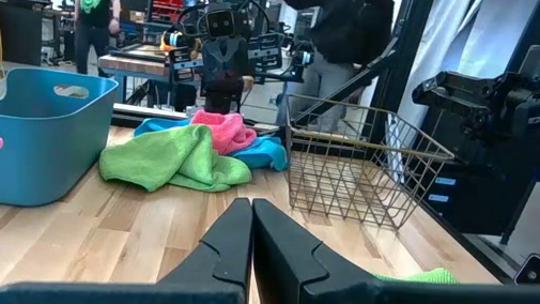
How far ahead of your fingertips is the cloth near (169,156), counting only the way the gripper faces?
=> 0.391 metres
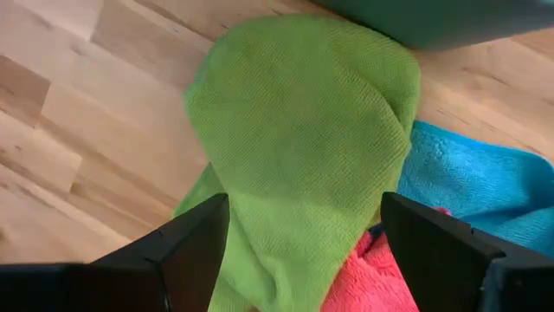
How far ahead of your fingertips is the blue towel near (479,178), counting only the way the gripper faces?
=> 0.071 metres
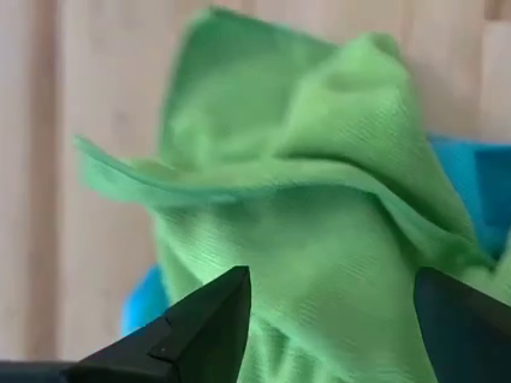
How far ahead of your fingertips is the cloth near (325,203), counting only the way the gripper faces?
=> 0.051 metres
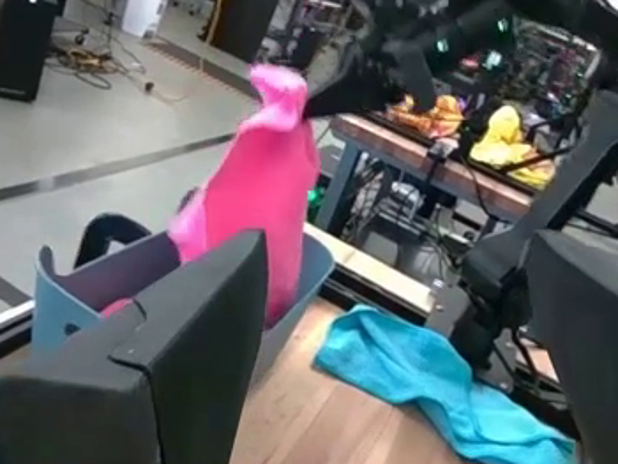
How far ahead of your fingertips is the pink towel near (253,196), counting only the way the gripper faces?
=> 0.326 metres
